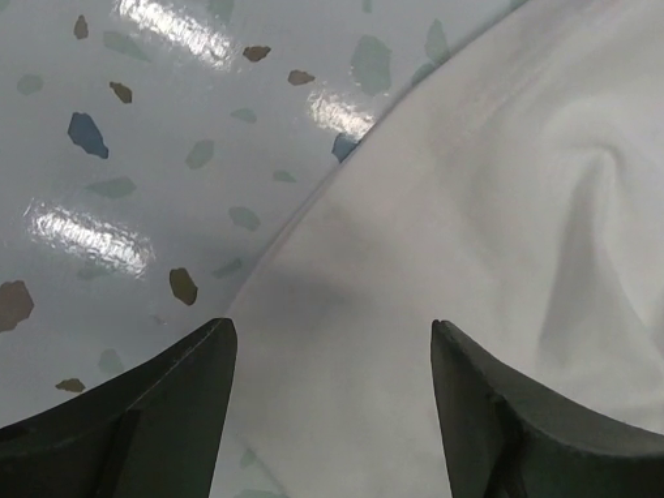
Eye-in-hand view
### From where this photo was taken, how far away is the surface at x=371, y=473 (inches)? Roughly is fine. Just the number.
8

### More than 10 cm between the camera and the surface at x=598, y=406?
Yes.

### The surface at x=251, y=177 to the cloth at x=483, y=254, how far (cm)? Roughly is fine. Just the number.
9

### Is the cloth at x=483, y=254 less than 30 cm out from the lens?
Yes.

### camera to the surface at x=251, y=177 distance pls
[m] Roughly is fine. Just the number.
0.18

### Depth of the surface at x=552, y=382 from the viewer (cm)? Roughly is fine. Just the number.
21

